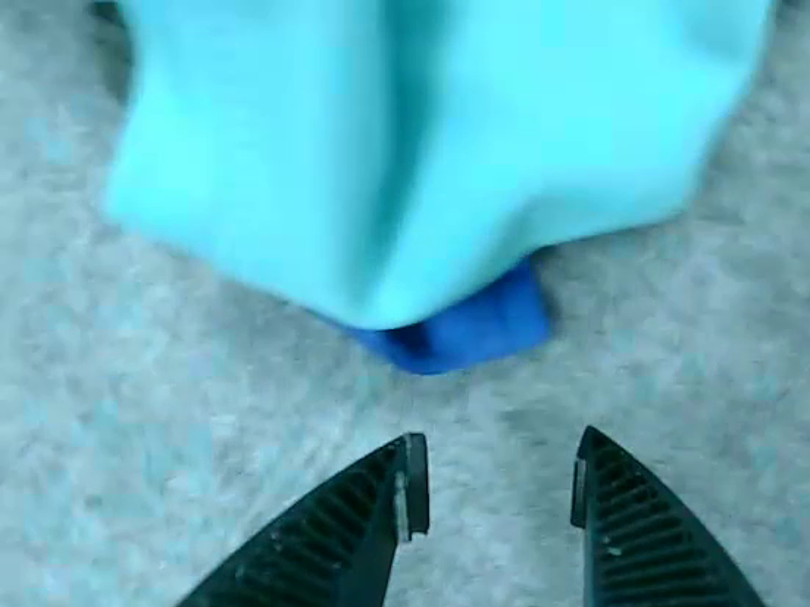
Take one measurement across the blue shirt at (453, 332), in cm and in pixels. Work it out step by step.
Actual size ≈ 3.8 cm
Edge pixels: (387, 357), (541, 300)
Size in pixels = √((541 - 387)² + (357 - 300)²) = 164 px
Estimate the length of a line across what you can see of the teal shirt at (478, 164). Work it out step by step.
Actual size ≈ 9.8 cm
Edge pixels: (113, 164), (703, 164)
Size in pixels = 703 - 113 = 590 px
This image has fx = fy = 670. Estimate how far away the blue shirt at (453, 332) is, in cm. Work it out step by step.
Depth = focal length × actual size / size in pixels = 670 × 3.8 / 164 = 15.5 cm
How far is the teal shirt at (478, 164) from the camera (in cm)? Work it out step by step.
Depth = focal length × actual size / size in pixels = 670 × 9.8 / 590 = 11.1 cm
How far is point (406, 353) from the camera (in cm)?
14.9
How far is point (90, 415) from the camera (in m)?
0.16
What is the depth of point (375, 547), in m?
0.11
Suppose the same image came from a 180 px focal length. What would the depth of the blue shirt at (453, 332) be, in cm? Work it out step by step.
Depth = focal length × actual size / size in pixels = 180 × 3.8 / 164 = 4.2 cm
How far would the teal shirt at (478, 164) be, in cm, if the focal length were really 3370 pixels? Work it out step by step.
Depth = focal length × actual size / size in pixels = 3370 × 9.8 / 590 = 56.0 cm
